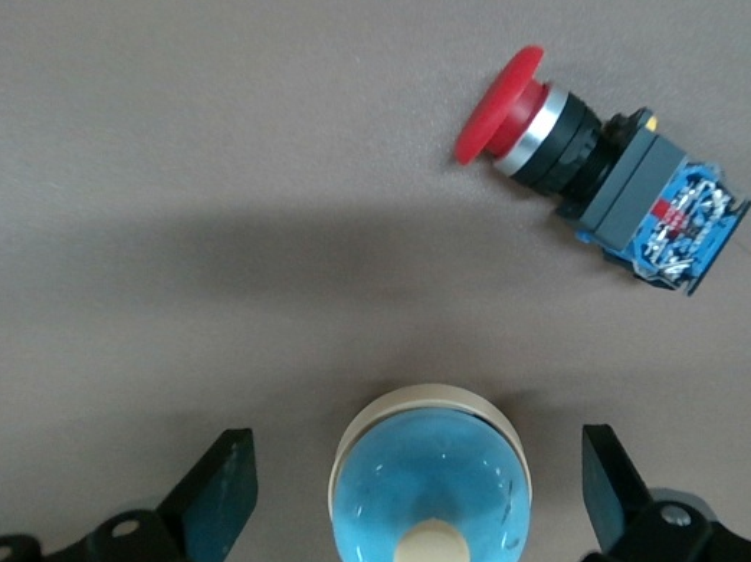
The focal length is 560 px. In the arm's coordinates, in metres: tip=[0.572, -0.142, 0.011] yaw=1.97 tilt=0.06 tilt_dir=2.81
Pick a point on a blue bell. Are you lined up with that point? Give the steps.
Blue bell: at (430, 499)
Spot straight below the gripper: (418, 437)
Error right in the image ~ 0.003 m
Error up in the image ~ -0.010 m
Image right, in the arm's axes = (cos(yaw), sin(yaw)) = (cos(1.97), sin(1.97)) = (-0.389, 0.921)
Image up, in the arm's axes = (-sin(yaw), cos(yaw)) = (-0.921, -0.389)
Move = error right * image right + error up * image up = 0.003 * (-0.389, 0.921) + (-0.010) * (-0.921, -0.389) = (0.008, 0.007) m
Goal = tip + move = (0.572, -0.142) + (0.008, 0.007) = (0.580, -0.135) m
Distance to move = sqrt(0.008**2 + 0.007**2) = 0.011 m
Lined up (within 0.02 m)? 0.011 < 0.02, so yes
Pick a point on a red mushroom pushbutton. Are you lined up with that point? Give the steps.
Red mushroom pushbutton: at (596, 168)
Spot straight below the gripper: (418, 437)
Error right in the image ~ 0.049 m
Error up in the image ~ 0.078 m
Image right, in the arm's axes = (cos(yaw), sin(yaw)) = (cos(1.97), sin(1.97)) = (-0.389, 0.921)
Image up, in the arm's axes = (-sin(yaw), cos(yaw)) = (-0.921, -0.389)
Move = error right * image right + error up * image up = 0.049 * (-0.389, 0.921) + 0.078 * (-0.921, -0.389) = (-0.091, 0.015) m
Goal = tip + move = (0.572, -0.142) + (-0.091, 0.015) = (0.481, -0.127) m
Distance to move = sqrt((-0.091)**2 + 0.015**2) = 0.092 m
Lined up (within 0.02 m)? 0.092 >= 0.02, so no
